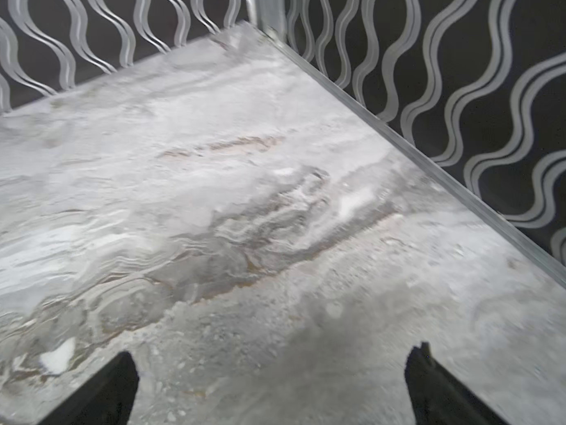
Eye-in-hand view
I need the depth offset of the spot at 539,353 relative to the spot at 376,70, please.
-15.0 centimeters
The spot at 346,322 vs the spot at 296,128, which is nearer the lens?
the spot at 346,322
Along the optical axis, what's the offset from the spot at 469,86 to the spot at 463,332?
-6.0 centimeters
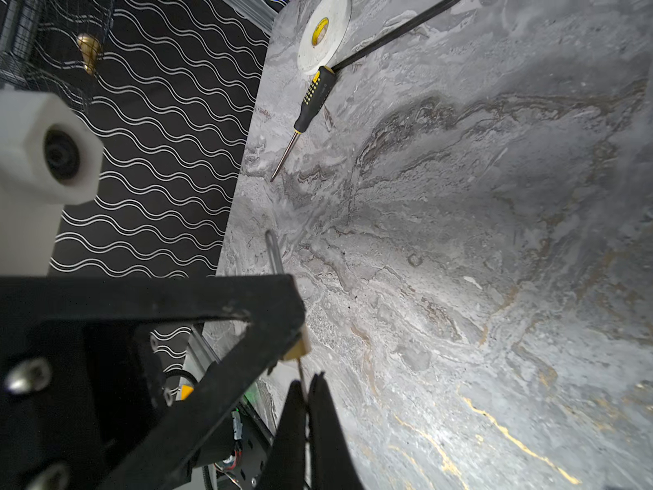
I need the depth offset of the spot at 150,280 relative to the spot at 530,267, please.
-12.4 centimeters
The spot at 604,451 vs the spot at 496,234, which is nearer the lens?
the spot at 604,451
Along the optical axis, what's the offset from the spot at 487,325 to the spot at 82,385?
-14.1 centimeters
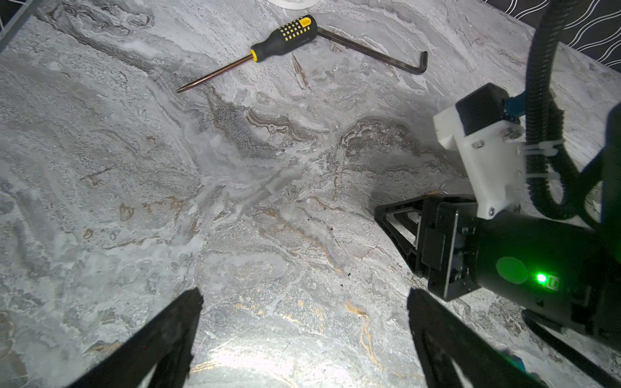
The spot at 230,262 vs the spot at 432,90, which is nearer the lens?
the spot at 230,262
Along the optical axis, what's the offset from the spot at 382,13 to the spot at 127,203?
-13.1 centimeters
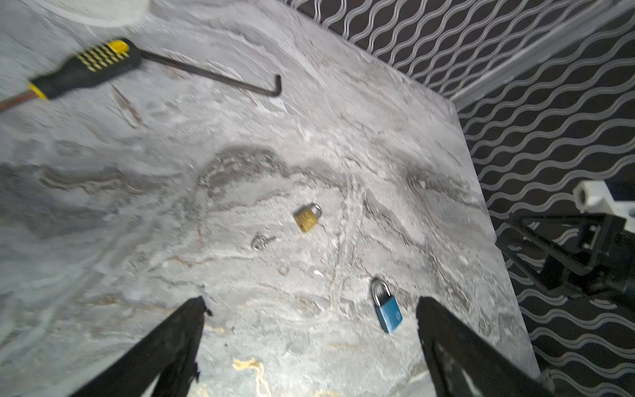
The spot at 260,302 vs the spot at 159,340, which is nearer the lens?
the spot at 159,340
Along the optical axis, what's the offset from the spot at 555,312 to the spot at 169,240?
-30.8 centimeters
